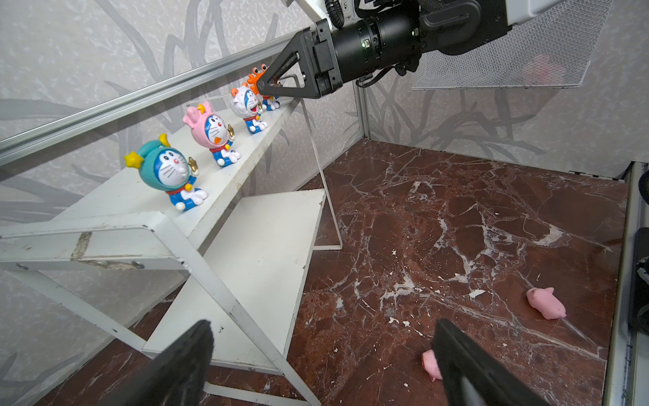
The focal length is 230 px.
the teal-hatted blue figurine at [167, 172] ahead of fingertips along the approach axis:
8cm
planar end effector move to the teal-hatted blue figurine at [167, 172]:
10cm left and 4cm up
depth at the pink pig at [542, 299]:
34cm
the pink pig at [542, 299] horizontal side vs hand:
right
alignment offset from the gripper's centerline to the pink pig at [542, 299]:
33cm right and 19cm down
